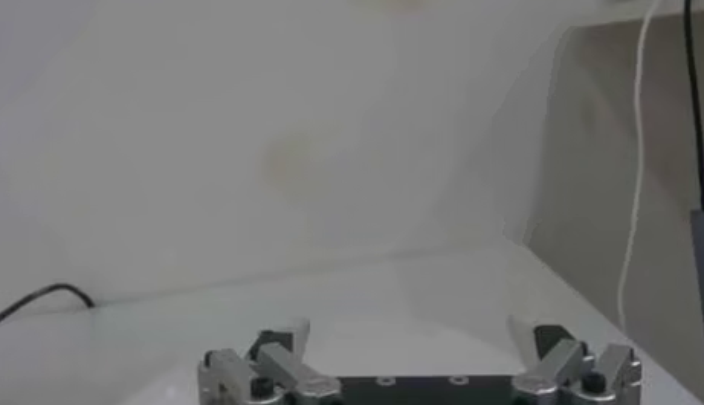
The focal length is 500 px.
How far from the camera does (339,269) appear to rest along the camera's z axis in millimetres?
619

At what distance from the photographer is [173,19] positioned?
1.819ft

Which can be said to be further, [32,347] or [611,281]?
[611,281]

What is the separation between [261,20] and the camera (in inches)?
22.07

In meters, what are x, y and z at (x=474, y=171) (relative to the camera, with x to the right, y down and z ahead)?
(0.153, -0.038, 0.618)

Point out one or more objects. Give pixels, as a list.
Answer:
- white cable (640, 153)

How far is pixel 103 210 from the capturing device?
1.963 ft

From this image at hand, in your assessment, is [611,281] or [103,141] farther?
[611,281]

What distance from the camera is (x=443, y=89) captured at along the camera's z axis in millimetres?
592

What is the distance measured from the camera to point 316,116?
23.20 inches

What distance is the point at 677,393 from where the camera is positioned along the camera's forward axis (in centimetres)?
32.6

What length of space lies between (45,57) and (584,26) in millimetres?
588

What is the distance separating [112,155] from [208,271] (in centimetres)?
17.1

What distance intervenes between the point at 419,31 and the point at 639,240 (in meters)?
0.404

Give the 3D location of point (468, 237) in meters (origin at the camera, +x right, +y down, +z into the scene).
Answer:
(0.150, 0.045, 0.638)

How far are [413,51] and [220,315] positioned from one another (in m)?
0.365

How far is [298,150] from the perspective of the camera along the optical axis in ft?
1.958
